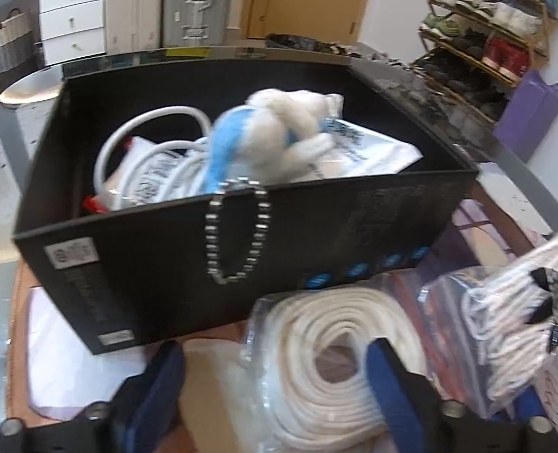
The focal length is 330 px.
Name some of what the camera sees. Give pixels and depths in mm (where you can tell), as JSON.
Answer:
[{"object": "bead chain", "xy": [237, 236]}, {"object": "shoe rack", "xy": [485, 39], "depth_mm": 1166}, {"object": "black box", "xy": [172, 256], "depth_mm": 95}, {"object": "white-and-blue plush toy", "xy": [273, 130]}]

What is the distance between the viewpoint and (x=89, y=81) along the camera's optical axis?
148 millimetres

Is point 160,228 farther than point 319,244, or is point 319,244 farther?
point 319,244

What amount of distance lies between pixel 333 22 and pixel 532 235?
2477mm

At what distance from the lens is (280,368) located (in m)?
0.10

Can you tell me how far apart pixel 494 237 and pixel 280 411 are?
0.740 feet

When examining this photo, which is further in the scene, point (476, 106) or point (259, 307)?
point (476, 106)

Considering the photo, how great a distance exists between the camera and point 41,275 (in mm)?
76

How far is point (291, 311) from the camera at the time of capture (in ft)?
0.40

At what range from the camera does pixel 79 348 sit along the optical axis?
11.6cm

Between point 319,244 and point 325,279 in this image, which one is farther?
point 325,279

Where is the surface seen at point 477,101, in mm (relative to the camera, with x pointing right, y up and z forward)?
(931, 618, 1264)

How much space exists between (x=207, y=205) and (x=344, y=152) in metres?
0.08

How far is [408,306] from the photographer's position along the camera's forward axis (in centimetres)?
16.2

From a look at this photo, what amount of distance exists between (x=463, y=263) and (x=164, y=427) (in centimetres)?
20.3

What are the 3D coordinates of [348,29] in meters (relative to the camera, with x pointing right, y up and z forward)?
(0.541, 1.578, 2.220)

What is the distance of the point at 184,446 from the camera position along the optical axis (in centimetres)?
9.9

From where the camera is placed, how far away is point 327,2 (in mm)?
1998
